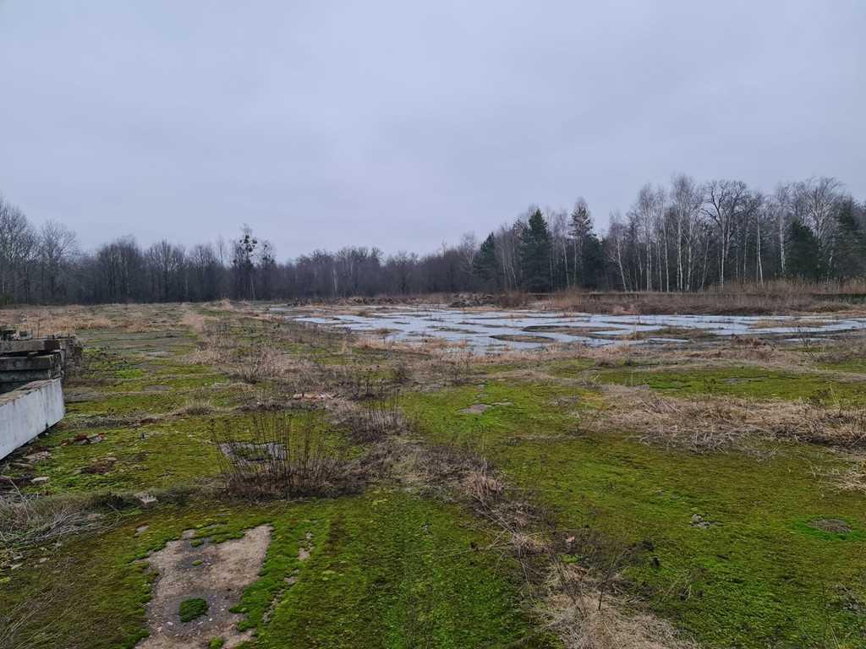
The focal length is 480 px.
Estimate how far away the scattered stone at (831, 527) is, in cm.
331.2
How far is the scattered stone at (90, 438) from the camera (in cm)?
562.9
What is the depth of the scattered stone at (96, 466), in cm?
467.6
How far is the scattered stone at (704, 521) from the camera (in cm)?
343.0
